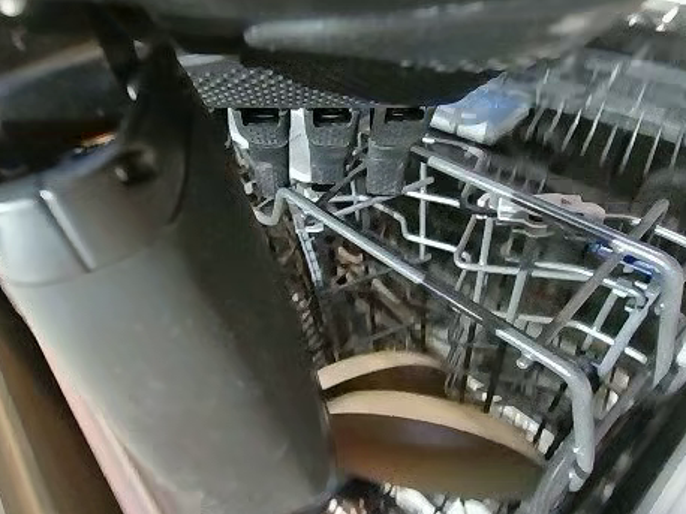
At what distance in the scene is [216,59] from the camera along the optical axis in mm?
68

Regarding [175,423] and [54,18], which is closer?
[54,18]

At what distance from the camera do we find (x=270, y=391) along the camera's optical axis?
0.072 m

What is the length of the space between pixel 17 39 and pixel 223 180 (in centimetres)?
2.6

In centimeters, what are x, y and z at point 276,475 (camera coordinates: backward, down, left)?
(-8.5, 4.3, 1.3)

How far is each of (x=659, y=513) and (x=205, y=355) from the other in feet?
0.645

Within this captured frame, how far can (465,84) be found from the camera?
0.079 m

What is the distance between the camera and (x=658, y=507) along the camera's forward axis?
6.98 inches

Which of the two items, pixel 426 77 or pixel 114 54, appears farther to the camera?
pixel 426 77

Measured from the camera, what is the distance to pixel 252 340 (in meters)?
0.066

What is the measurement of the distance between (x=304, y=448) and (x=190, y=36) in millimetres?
71

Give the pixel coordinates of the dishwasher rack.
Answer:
(521, 246)

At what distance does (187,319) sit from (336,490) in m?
0.069

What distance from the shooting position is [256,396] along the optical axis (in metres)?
0.070

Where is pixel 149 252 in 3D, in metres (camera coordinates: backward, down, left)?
(-0.050, -0.001, 0.022)

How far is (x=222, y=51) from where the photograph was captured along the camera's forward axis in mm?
58

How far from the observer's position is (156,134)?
0.161 ft

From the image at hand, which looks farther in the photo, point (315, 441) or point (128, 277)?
point (315, 441)
